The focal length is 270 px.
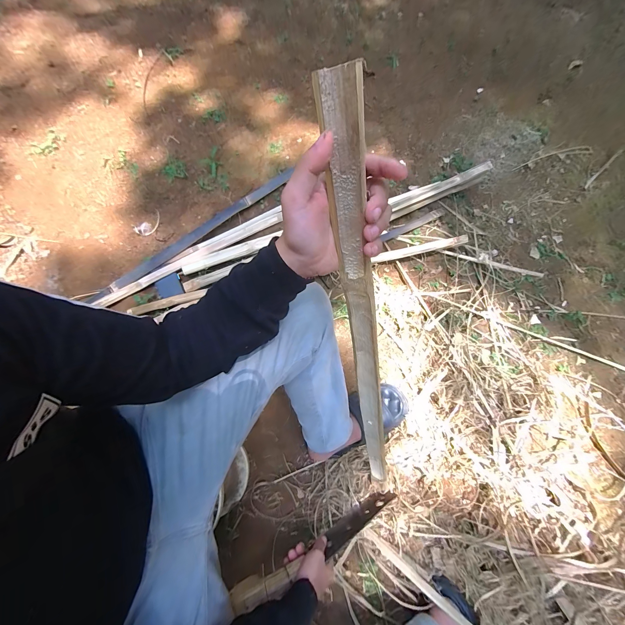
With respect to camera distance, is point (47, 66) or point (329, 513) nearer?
point (329, 513)

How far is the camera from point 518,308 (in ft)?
2.645

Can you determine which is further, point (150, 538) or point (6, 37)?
point (6, 37)

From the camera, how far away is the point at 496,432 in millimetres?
673

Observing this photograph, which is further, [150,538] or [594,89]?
[594,89]

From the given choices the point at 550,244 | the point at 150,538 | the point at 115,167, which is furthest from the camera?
the point at 115,167

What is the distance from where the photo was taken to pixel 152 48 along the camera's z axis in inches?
47.07

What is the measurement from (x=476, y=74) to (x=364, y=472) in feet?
5.070

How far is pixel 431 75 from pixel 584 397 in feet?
4.297

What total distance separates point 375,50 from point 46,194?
1437 mm

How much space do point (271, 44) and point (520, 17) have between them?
111.0 centimetres

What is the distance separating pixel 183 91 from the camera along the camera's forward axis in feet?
3.630

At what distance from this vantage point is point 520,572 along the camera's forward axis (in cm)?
54.3

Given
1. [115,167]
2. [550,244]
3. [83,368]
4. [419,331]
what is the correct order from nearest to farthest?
[83,368] < [419,331] < [550,244] < [115,167]

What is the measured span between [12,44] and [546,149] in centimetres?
227.6

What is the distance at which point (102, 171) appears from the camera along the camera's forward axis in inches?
40.36

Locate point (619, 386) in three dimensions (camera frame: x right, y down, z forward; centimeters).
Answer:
(83.1, 20.2, 74.1)

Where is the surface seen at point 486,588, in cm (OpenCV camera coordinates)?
(35.2, 55.8, 55.3)

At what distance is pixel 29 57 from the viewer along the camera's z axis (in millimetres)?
1213

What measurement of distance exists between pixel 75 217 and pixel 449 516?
1.461 m

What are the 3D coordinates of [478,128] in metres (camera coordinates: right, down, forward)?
(0.634, -0.704, 1.045)

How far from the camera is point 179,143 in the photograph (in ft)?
3.372

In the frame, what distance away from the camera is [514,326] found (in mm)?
781
